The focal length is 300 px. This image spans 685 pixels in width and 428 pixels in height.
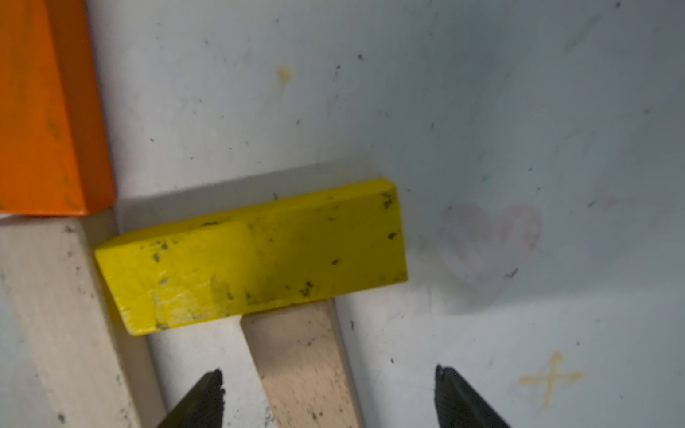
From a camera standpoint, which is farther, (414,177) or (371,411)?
(371,411)

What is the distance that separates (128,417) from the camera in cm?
9.9

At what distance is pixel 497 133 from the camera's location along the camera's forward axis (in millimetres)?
99

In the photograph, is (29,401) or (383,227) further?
(29,401)

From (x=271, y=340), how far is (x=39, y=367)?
77mm

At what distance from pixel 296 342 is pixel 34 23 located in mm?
106

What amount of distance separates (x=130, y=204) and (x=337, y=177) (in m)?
0.068

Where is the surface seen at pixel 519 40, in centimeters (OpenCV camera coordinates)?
(5.2, -4.7, 9.2)

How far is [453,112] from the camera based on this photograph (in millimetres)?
96

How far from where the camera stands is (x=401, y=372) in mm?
121

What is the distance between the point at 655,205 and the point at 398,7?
0.354 feet

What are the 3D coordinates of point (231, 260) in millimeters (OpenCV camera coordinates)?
(-34, 13, 89)

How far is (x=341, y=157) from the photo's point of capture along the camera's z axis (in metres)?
0.096

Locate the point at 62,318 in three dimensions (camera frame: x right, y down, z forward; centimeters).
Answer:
(-8.8, 3.1, 8.8)

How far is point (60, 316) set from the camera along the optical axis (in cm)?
8.8

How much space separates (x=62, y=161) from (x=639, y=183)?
178 millimetres

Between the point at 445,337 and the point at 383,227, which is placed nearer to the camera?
the point at 383,227

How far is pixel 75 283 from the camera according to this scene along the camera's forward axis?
0.085m

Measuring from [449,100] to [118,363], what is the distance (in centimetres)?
13.2

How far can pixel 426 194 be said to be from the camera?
102 millimetres

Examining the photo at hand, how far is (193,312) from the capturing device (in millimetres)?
91
